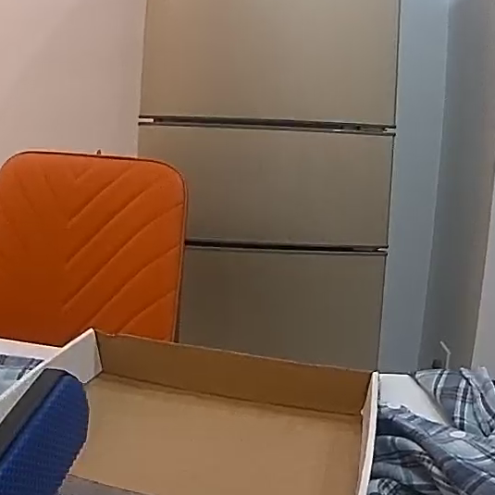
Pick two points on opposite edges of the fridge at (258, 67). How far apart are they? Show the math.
Real size ≈ 51.2 cm
Endpoints: (143, 62), (396, 74)
Size in pixels = √((396 - 143)² + (74 - 62)²) = 253 px
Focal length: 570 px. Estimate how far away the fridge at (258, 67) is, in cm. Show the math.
Depth = focal length × real size / size in pixels = 570 × 51.2 / 253 = 115.4 cm
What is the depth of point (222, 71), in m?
1.09
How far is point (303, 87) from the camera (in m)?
1.11
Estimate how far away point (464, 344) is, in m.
1.36
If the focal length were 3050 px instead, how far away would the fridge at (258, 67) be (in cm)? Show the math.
Depth = focal length × real size / size in pixels = 3050 × 51.2 / 253 = 617.2 cm
